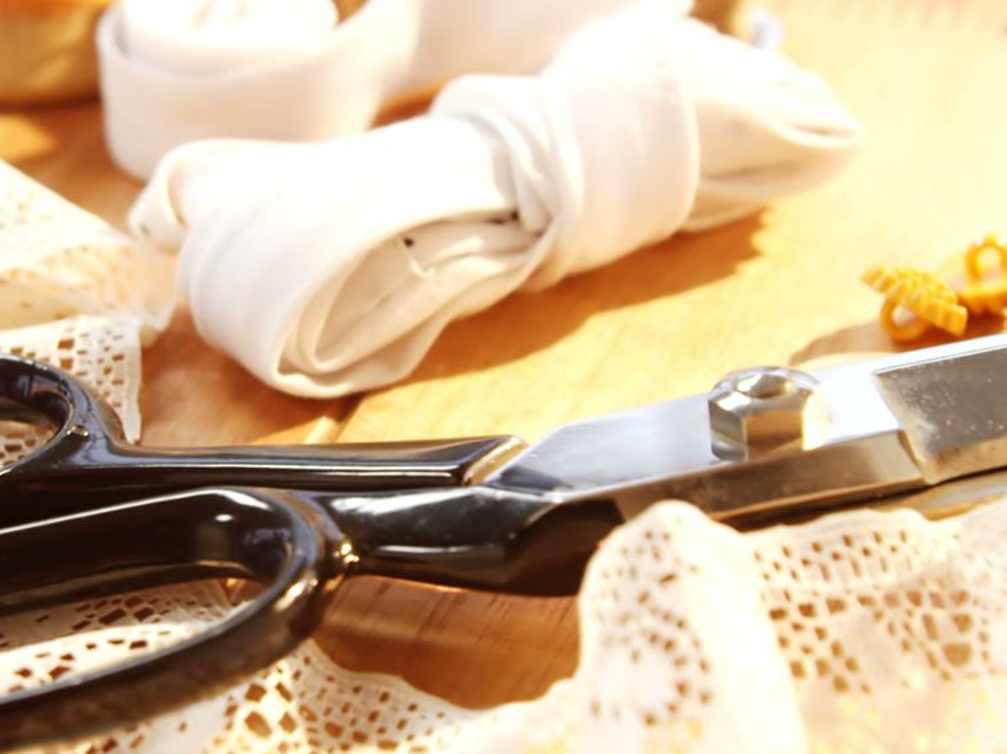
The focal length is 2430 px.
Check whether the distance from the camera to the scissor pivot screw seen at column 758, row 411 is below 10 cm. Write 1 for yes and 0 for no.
0
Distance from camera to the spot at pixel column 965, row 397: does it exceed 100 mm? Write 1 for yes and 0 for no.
1
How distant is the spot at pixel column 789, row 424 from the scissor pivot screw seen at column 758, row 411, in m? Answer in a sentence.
The distance separating the scissor pivot screw seen at column 758, row 411 and the spot at pixel column 789, row 424 is roughly 0.004 m.
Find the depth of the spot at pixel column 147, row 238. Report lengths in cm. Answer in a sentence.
The distance from the camera to the spot at pixel column 147, row 238 is 36.0 cm.
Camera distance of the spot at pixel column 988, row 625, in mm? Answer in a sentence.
In this image, the depth of the spot at pixel column 988, row 625 is roughly 274 mm.
